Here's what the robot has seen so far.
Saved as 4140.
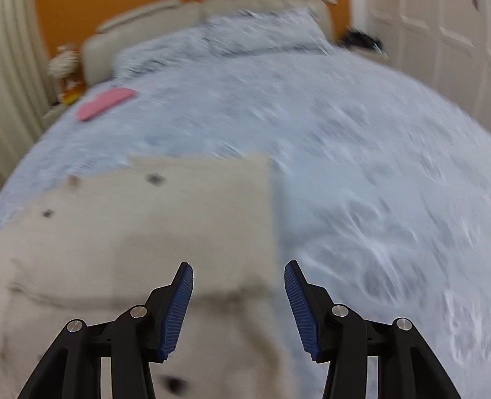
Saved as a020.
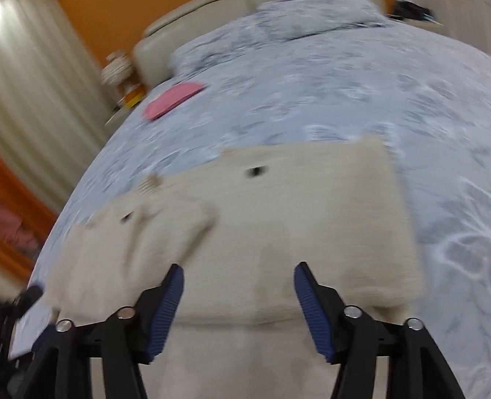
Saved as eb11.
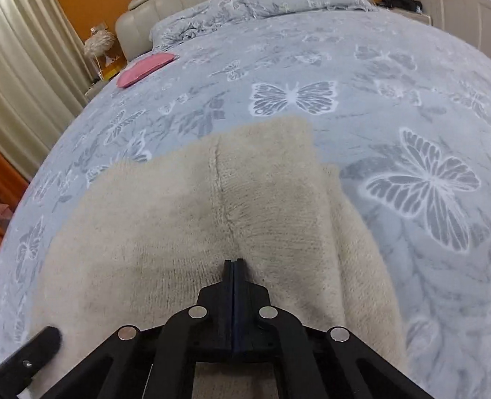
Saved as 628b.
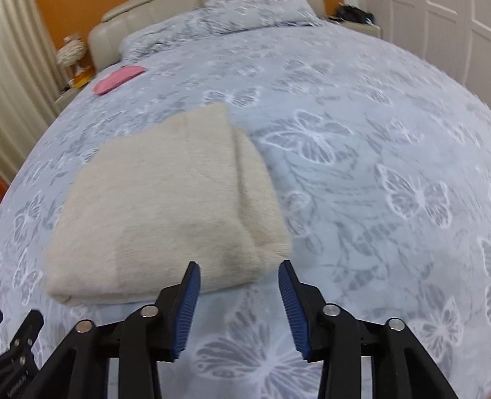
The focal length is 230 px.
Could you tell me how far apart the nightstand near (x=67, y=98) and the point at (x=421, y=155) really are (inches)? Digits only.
87.1
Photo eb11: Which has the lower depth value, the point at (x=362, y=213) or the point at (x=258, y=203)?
point at (x=258, y=203)
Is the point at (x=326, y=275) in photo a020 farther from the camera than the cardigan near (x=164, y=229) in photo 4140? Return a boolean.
False
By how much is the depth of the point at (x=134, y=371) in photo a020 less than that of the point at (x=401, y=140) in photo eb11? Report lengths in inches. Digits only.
5.5
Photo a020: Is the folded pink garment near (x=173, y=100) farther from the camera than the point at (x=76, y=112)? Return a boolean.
False
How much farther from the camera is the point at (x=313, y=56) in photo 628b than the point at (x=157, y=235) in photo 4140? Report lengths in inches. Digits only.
13.5
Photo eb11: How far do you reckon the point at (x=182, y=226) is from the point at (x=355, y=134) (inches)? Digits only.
7.3
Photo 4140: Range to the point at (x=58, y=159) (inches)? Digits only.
18.0
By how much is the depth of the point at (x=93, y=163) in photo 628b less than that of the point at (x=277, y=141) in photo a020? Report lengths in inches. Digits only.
2.8
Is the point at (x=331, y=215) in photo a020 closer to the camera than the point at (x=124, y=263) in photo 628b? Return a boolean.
False
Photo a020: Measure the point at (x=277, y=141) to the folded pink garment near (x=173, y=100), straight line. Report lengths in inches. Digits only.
21.9
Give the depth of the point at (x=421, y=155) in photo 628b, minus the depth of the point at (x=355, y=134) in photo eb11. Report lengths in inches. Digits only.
2.2
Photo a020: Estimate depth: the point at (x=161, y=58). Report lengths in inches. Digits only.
50.6
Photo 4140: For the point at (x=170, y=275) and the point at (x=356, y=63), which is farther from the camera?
point at (x=356, y=63)
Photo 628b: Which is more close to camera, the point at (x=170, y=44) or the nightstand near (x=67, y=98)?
point at (x=170, y=44)
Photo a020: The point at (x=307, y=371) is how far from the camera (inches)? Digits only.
4.7
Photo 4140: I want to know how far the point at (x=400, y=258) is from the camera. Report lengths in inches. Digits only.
7.4
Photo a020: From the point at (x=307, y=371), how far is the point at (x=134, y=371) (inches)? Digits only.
5.0
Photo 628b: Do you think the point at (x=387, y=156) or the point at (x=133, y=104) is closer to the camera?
point at (x=387, y=156)
